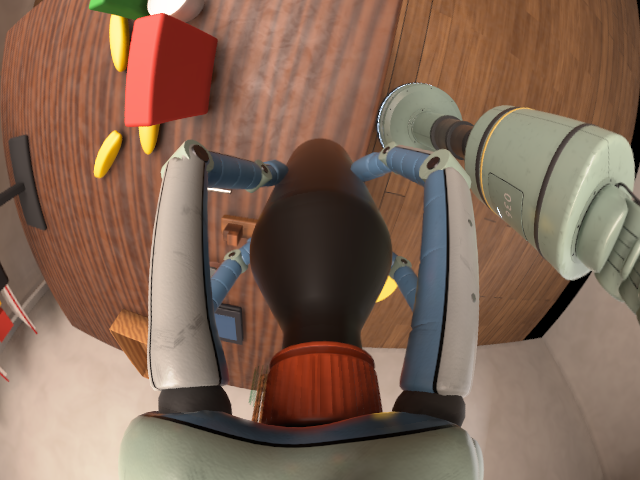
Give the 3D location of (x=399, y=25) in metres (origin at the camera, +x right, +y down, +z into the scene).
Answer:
(0.431, -1.163, 0.909)

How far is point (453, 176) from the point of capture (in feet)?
0.204

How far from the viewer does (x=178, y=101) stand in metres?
0.321

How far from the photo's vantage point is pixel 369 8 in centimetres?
33.4

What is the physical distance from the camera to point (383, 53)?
39.0cm

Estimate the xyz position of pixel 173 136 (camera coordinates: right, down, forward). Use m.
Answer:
(-0.352, -0.249, 0.476)

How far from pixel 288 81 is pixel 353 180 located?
431 mm

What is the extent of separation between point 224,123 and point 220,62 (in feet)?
0.470

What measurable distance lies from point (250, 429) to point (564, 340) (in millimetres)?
4588

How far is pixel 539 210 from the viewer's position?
0.282 m

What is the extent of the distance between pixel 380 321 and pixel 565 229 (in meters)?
2.015

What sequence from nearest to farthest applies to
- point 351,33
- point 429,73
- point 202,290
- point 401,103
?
point 202,290 → point 351,33 → point 401,103 → point 429,73

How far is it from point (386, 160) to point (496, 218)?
1.939 meters

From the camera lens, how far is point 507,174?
356mm

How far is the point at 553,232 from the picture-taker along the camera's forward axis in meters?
0.257

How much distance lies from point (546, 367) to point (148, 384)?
4861 mm

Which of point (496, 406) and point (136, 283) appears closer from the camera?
point (136, 283)

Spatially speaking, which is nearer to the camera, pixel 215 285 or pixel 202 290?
pixel 202 290

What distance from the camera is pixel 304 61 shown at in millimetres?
404

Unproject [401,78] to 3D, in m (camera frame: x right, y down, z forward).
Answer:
(0.447, -0.885, 1.081)

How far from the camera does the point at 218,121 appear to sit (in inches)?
18.37

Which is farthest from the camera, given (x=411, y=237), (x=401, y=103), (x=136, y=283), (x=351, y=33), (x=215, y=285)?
(x=411, y=237)

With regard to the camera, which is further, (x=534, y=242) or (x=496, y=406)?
(x=496, y=406)
